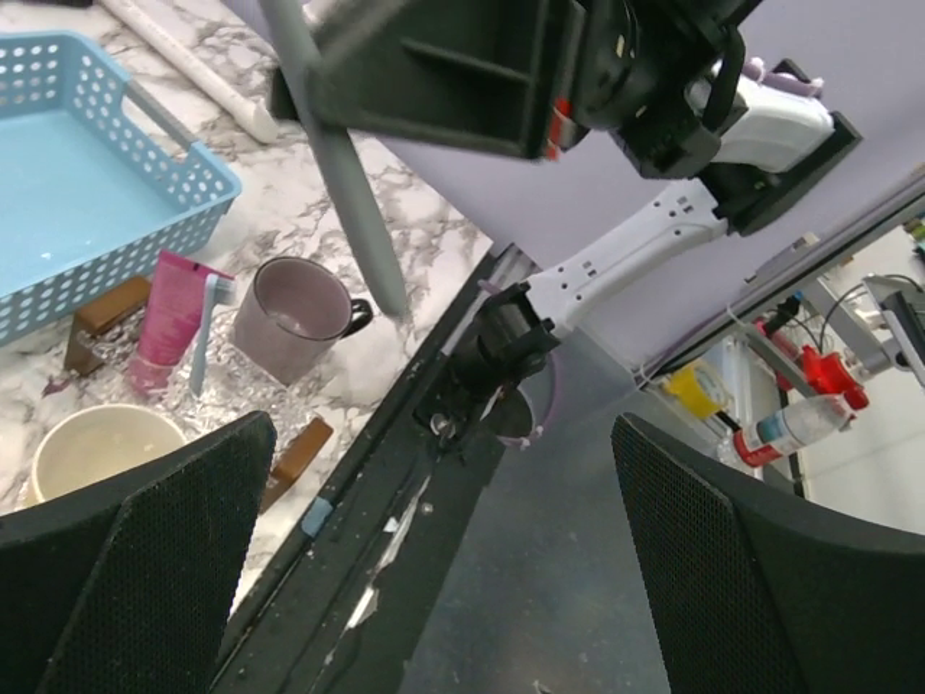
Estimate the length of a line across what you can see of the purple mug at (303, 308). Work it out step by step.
Real size: about 10.5 cm
Opposite edges: (259, 366), (331, 274)
Size in pixels = sqrt((331 - 259)^2 + (366 - 274)^2) = 117 px
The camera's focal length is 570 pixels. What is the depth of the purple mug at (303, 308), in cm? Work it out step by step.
Depth = focal length * real size / size in pixels = 570 * 10.5 / 117 = 51.2 cm
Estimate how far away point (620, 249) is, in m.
0.542
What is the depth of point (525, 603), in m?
0.561
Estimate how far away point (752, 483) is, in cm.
9.6
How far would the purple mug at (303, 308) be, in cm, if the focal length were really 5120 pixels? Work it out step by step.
Depth = focal length * real size / size in pixels = 5120 * 10.5 / 117 = 459.5 cm
